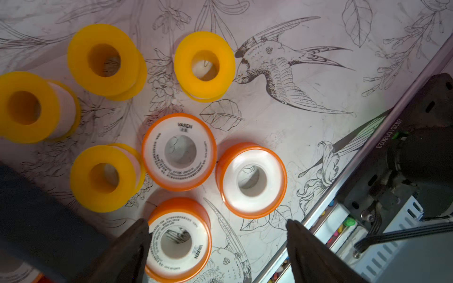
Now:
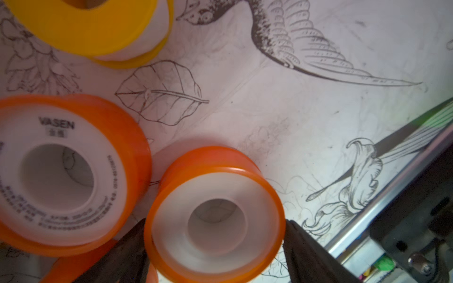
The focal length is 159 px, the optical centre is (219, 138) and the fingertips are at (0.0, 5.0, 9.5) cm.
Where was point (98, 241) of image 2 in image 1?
[194, 185]
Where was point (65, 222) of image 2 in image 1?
[179, 175]
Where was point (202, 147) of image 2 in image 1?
[242, 142]
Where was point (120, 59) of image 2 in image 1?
[205, 98]
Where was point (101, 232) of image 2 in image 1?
[196, 181]
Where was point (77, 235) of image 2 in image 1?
[184, 182]
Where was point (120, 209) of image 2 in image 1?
[206, 168]
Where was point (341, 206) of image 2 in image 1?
[319, 181]
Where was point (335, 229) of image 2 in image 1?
[317, 197]
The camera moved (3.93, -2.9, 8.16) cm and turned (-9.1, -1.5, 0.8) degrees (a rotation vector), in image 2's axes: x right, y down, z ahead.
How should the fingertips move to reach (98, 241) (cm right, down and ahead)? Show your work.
In image 1: (194, 185)
Lens distortion: small
Without the rotation = (194, 185) rotated by (9.1, 1.5, -0.8) degrees = (199, 159)
Shift in x = 199 - 98 = 101 px
Pixels from centre = 199 - 219 = -20 px
Depth = (focal length * move right - pixels from centre * move ahead) / shift = (159 * 3.93 - (-20) * 8.16) / 101 = (624.87 - (-163.2)) / 101 = 788.07 / 101 = 7.8 cm
Right of the camera: about -5.9 cm
Down from the camera: about 4.7 cm
Offset = (right, down, depth) - fingertips = (-5.9, 4.7, 7.8) - (0.0, 5.0, 9.5) = (-5.9, -0.3, -1.7) cm
Between the fingers? no
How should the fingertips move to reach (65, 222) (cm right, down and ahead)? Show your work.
In image 1: (179, 175)
Lens distortion: small
Without the rotation = (179, 175) rotated by (9.1, 1.5, -0.8) degrees = (185, 149)
Shift in x = 185 - 65 = 120 px
Pixels from centre = 185 - 219 = -34 px
Depth = (focal length * move right - pixels from centre * move ahead) / shift = (159 * 3.93 - (-34) * 8.16) / 120 = (624.87 - (-277.44)) / 120 = 902.31 / 120 = 7.5 cm
Right of the camera: about -7.3 cm
Down from the camera: about 3.7 cm
Offset = (right, down, depth) - fingertips = (-7.3, 3.7, 7.5) - (0.0, 5.0, 9.5) = (-7.3, -1.3, -2.0) cm
Between the fingers? no
